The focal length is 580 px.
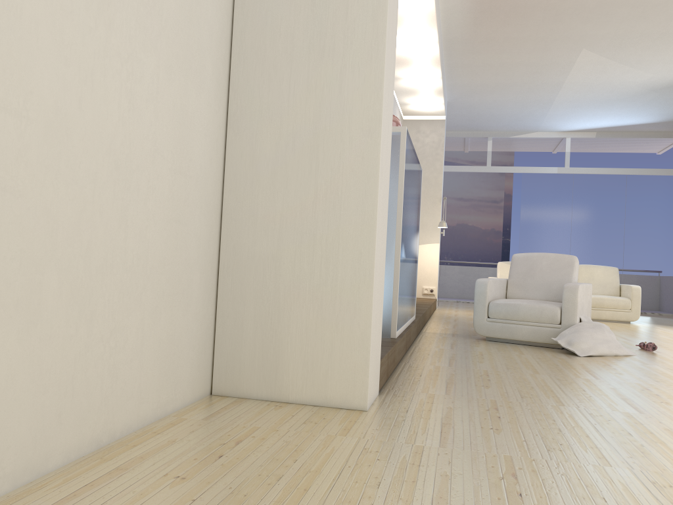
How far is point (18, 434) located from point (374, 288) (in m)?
1.45

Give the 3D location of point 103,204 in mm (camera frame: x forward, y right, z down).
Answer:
(1800, -720, -147)

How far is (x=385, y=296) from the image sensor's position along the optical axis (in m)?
3.83

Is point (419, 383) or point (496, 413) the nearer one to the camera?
point (496, 413)

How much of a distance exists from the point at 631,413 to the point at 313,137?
1.95m

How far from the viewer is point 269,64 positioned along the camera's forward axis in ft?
8.68

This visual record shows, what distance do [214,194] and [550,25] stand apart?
5.80 metres

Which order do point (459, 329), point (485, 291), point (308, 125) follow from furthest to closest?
point (459, 329) → point (485, 291) → point (308, 125)

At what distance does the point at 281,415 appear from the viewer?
2.36m

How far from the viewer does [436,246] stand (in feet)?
32.0

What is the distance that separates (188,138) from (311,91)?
611 mm

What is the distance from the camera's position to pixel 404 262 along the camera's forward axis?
13.6 feet

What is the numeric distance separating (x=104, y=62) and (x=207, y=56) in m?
0.75

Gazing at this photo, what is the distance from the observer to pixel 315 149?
8.48 ft

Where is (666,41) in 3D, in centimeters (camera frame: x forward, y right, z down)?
(714, 404, -259)

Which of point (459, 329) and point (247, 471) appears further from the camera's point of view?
point (459, 329)

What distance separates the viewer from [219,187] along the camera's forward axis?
264cm

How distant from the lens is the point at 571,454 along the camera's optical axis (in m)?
2.04

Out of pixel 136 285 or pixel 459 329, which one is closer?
pixel 136 285

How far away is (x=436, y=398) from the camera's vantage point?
9.24 feet

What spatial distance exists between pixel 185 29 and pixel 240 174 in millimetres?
663

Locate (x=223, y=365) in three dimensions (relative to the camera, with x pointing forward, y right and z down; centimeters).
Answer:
(264, -51, 51)

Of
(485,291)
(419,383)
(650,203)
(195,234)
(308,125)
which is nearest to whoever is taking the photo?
(195,234)
